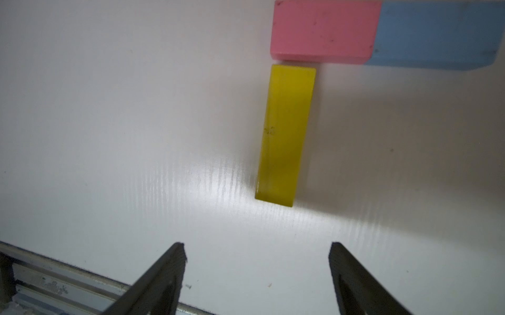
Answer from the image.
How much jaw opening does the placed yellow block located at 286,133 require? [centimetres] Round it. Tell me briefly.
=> About 3 cm, judging by the image.
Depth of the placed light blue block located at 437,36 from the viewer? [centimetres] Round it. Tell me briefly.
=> Approximately 10 cm.
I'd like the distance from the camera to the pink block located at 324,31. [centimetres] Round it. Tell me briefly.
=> Somewhere near 11 cm.
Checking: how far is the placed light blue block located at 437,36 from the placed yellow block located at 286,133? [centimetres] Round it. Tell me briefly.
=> Estimated: 10 cm.
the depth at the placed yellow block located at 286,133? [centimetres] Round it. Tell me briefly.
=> I'd estimate 12 cm.
